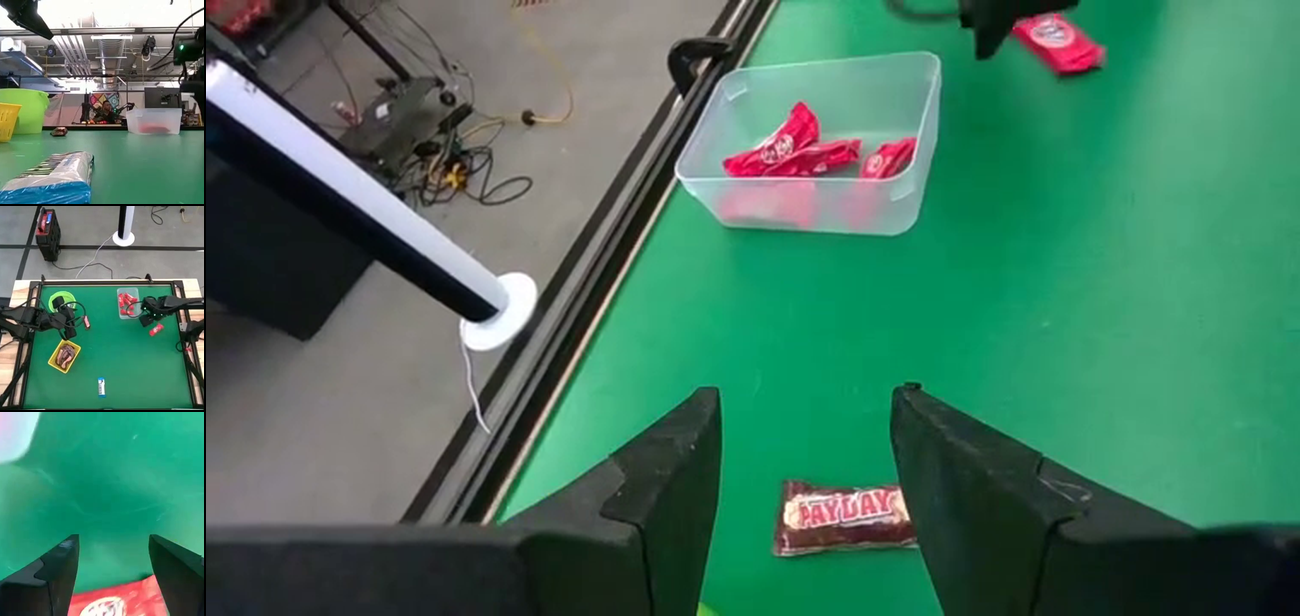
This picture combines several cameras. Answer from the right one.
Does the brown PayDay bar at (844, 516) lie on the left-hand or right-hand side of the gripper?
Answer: The brown PayDay bar at (844, 516)? right.
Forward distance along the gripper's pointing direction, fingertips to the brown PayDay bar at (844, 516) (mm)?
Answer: 142 mm from the fingertips.
